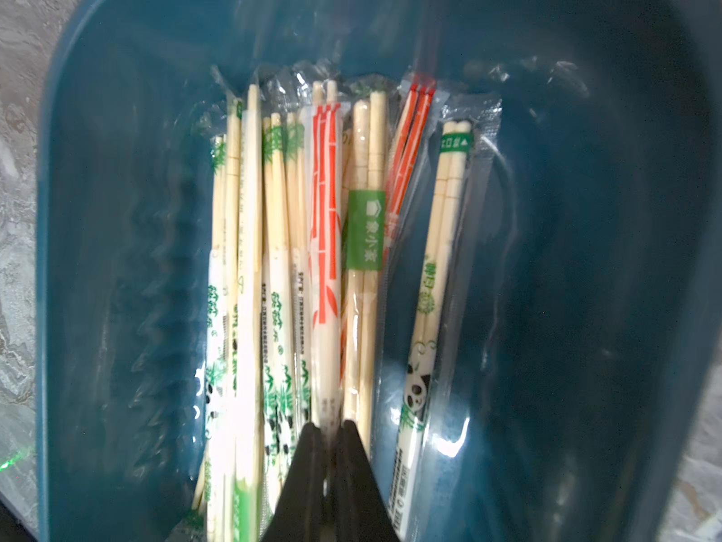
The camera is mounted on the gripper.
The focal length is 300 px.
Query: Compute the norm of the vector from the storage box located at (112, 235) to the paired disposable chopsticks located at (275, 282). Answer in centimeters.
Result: 6.5 cm
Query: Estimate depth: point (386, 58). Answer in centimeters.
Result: 10.2 cm
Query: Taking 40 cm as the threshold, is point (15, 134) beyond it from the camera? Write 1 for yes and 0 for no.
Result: 0
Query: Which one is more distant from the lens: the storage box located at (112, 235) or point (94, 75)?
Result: the storage box located at (112, 235)
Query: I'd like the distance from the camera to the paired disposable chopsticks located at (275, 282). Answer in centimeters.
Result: 11.1 cm
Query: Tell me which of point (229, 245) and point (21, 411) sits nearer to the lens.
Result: point (229, 245)
